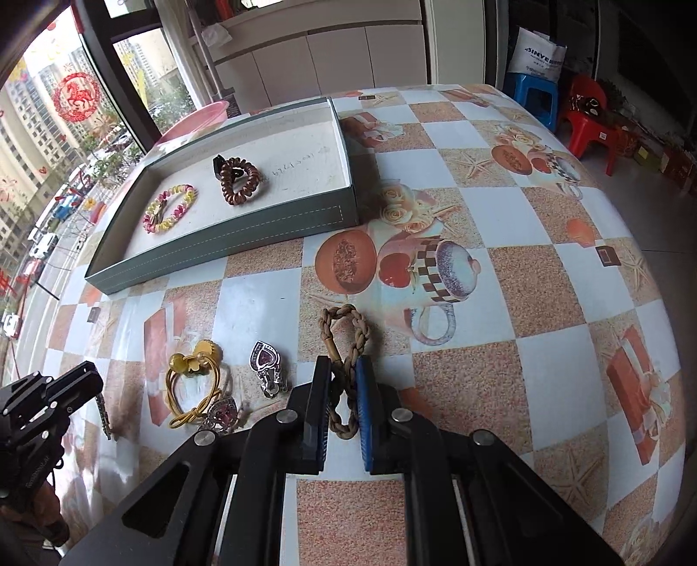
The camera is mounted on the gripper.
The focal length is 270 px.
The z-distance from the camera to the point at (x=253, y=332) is 16 cm.
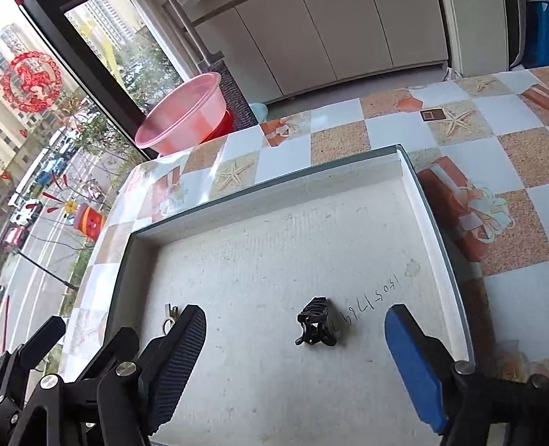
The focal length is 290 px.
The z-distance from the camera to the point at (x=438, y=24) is 93 cm.
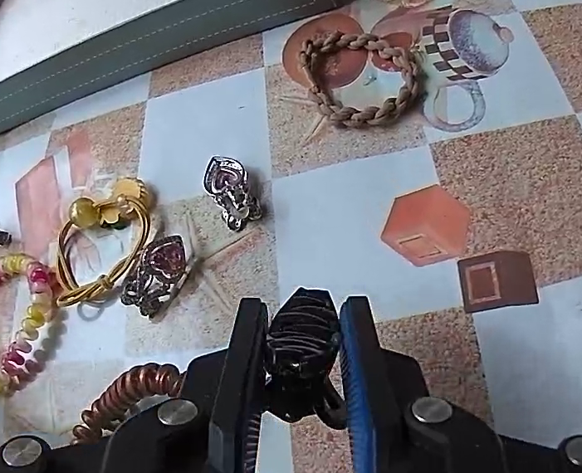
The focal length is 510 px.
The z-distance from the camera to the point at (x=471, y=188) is 18 cm.
